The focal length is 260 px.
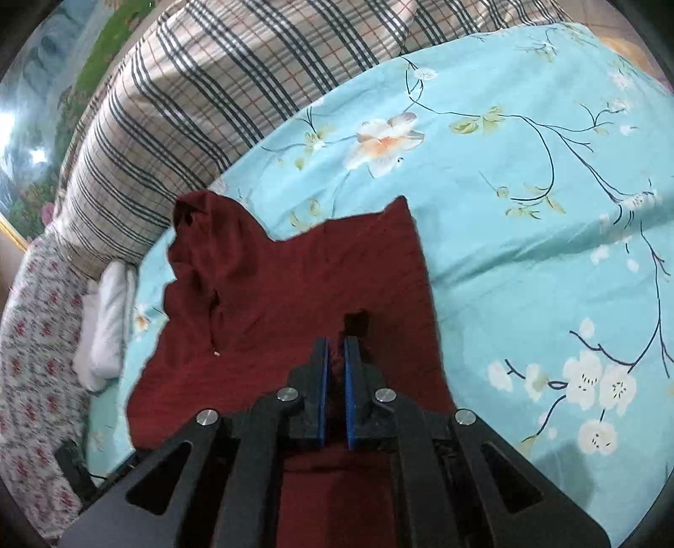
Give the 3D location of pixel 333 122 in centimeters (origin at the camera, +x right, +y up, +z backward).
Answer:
(0.0, 22.6, -32.8)

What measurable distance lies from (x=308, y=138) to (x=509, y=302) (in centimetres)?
34.5

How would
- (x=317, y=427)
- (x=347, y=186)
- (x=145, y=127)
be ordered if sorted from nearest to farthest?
(x=317, y=427)
(x=347, y=186)
(x=145, y=127)

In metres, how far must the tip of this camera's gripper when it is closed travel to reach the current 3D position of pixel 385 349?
0.046

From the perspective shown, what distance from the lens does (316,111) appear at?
0.336 metres

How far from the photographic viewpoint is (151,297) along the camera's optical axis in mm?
454

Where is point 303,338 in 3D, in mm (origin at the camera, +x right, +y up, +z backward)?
(-26, -51, -216)

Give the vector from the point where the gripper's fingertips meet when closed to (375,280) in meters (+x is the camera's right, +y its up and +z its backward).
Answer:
(0.031, 0.035, -0.066)

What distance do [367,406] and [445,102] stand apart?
1.026ft

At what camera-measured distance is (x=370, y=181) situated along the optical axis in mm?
249

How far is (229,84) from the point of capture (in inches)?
12.34

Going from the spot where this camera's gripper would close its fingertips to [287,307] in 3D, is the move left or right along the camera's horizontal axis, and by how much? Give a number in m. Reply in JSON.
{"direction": "left", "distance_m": 0.045}

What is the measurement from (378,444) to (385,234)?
165 millimetres

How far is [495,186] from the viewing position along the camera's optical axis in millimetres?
156

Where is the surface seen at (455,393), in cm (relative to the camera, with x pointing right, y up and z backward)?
(6.2, -5.9, -11.4)

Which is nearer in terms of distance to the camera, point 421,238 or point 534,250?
point 534,250

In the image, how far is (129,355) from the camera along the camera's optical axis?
43.2cm

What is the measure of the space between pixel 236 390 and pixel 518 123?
366mm

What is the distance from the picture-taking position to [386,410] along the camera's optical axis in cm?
7.6

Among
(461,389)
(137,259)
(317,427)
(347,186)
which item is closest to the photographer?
(317,427)

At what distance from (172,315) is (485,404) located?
0.369 meters

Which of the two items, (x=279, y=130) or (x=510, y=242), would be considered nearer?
(x=510, y=242)

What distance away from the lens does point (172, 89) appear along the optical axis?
29.0cm

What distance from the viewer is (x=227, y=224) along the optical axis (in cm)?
33.8

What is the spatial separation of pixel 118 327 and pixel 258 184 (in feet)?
1.676

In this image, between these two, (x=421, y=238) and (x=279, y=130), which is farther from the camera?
(x=279, y=130)

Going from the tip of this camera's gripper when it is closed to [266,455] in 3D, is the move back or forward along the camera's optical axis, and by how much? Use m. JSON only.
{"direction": "back", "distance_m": 0.072}
